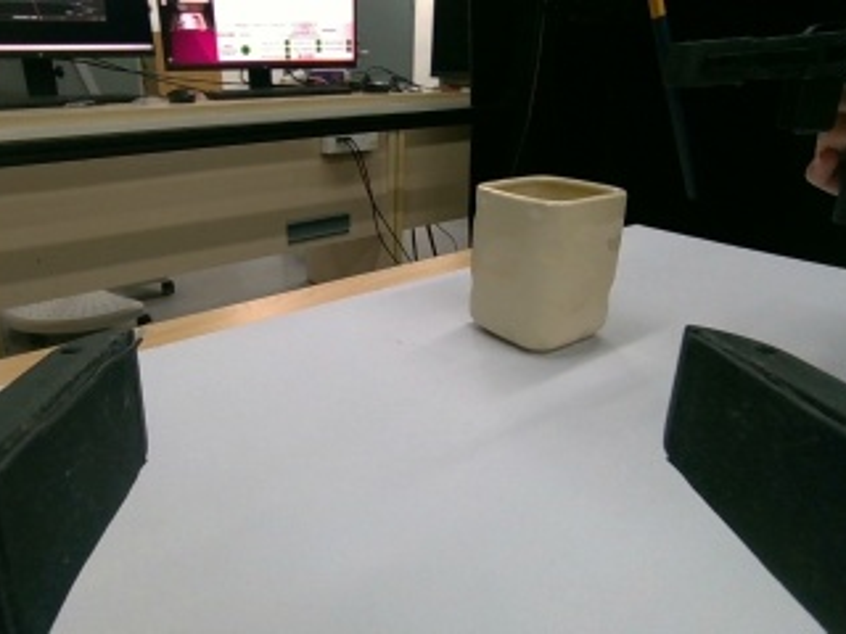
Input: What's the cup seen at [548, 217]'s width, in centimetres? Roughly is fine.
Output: A gripper closing on the cup seen at [548, 217] needs an opening of about 9 centimetres.
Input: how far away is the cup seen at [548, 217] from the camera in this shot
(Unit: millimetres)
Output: In camera coordinates, the cup seen at [548, 217] has a depth of 356 millimetres.
